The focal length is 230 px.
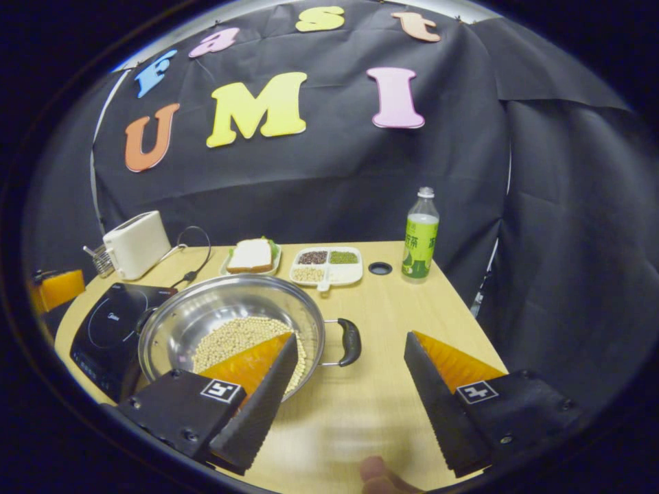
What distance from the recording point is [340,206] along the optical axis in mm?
721

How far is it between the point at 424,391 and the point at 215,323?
348mm

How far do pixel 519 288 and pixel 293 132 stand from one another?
0.987 meters

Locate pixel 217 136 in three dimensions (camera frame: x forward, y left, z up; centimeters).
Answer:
(60.1, 40.0, 43.4)

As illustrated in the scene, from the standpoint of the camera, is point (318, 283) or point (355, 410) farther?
point (318, 283)

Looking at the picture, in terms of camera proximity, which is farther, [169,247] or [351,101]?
[169,247]

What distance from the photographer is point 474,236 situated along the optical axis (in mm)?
704

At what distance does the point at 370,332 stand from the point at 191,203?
30.38 inches

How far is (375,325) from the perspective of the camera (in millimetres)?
331

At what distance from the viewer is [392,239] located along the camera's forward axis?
774 mm

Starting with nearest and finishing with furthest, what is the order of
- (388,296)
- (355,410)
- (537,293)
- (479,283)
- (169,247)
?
(355,410)
(388,296)
(537,293)
(169,247)
(479,283)

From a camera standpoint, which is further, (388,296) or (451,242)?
(451,242)

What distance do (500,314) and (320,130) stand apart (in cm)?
103.0

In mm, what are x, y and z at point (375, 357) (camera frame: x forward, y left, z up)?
(270, -61, -177)

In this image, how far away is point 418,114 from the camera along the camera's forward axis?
55.5 cm

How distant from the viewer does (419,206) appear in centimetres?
36.9

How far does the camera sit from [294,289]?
32.5 cm

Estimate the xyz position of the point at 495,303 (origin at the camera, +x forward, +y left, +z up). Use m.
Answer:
(0.694, -0.685, -0.267)

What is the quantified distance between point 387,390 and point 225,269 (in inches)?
18.40

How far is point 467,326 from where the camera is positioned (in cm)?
28.7

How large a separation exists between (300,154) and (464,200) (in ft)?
1.942

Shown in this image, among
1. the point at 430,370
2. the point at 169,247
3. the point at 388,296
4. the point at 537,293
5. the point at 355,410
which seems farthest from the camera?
the point at 169,247

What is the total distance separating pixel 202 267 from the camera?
0.536 metres
